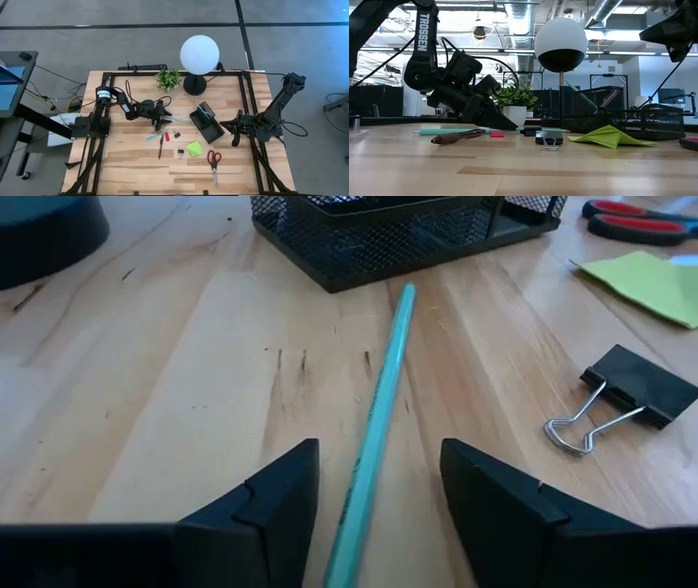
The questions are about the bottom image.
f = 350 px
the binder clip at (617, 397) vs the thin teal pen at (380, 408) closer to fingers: The thin teal pen
